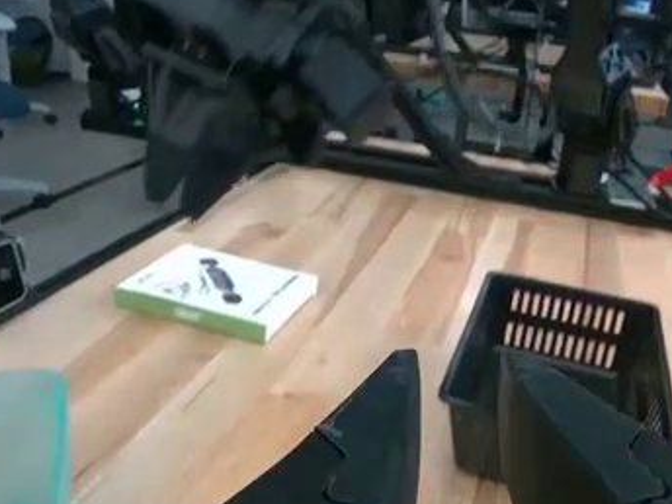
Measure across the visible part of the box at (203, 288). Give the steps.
True size: about 12.0 cm
Edge pixels: (138, 273), (295, 311)
Apparent size = sqrt((295 - 138)^2 + (311 - 273)^2) = 162 px
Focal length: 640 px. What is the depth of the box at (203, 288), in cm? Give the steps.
Depth = focal length * true size / apparent size = 640 * 12.0 / 162 = 47.4 cm
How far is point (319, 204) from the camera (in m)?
0.67
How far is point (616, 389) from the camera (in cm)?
40.9
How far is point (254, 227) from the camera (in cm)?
59.5
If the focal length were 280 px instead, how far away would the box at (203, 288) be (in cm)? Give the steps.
Depth = focal length * true size / apparent size = 280 * 12.0 / 162 = 20.7 cm
